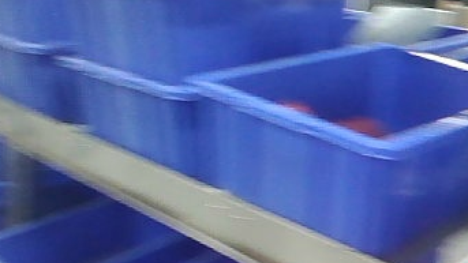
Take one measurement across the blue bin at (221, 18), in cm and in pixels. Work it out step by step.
Physical span ≈ 48.4 cm
Edges: (73, 28), (342, 11)
Apparent span = √((342 - 73)² + (28 - 11)²) = 270 px
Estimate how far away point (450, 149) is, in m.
0.892
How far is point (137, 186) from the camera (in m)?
1.181
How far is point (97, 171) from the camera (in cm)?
128.3
